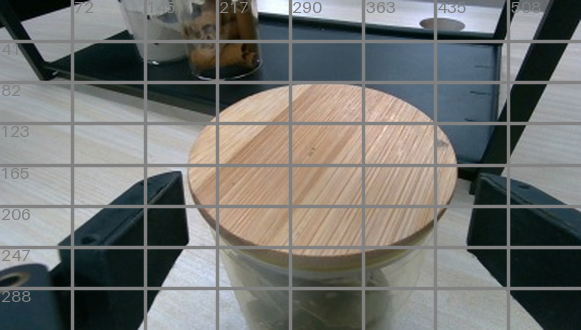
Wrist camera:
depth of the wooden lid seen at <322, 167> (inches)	4
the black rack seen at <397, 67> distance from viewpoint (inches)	13
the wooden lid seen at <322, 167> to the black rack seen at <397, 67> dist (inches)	11
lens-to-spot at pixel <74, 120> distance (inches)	12
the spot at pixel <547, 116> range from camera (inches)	10
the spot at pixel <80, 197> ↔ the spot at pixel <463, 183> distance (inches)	10
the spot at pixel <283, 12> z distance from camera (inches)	21
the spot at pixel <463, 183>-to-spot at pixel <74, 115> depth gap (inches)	4
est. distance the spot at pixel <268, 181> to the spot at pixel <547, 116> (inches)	11
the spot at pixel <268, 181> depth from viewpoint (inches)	4
